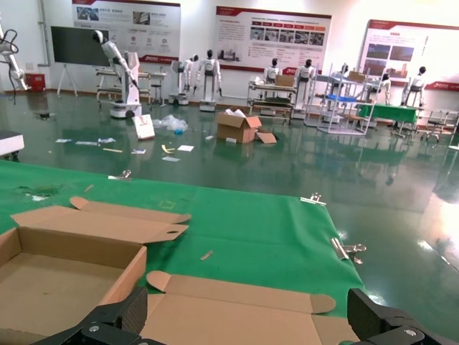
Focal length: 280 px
If I'm looking through this camera, how far away is the lid? Roughly 455 mm.
Give me a length estimate for the lid. Probably 303 mm.
How far from the camera would you say the empty box is? Looks like 446 mm.
